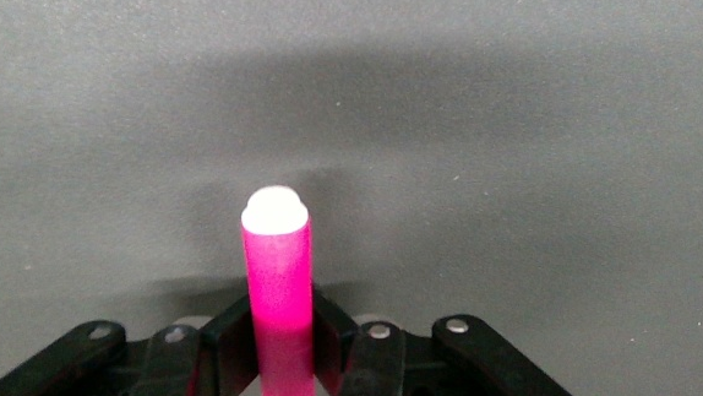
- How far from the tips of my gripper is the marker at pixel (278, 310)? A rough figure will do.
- Around 6 centimetres
